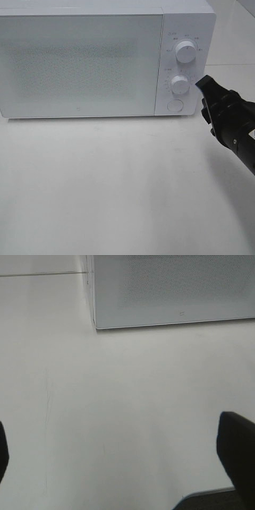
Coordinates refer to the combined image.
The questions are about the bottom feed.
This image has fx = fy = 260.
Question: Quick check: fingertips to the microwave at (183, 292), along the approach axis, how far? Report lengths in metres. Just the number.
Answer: 0.410

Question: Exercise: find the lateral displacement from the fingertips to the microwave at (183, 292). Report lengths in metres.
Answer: right 0.138

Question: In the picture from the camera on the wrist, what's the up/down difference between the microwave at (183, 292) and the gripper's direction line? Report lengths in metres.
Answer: up 0.035

